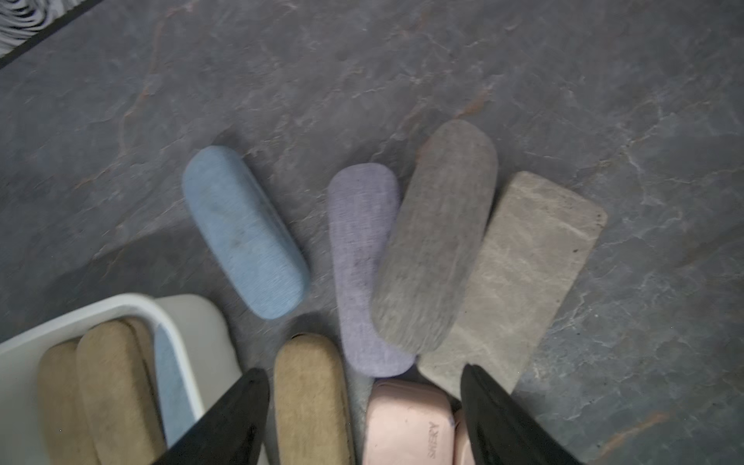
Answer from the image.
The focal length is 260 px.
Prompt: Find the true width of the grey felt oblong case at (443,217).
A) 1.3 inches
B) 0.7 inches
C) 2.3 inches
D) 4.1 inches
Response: C

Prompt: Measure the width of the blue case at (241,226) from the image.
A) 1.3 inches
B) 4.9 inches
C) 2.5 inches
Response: C

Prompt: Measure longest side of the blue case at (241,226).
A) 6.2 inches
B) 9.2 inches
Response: A

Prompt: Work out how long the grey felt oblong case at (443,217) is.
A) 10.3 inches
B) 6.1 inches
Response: B

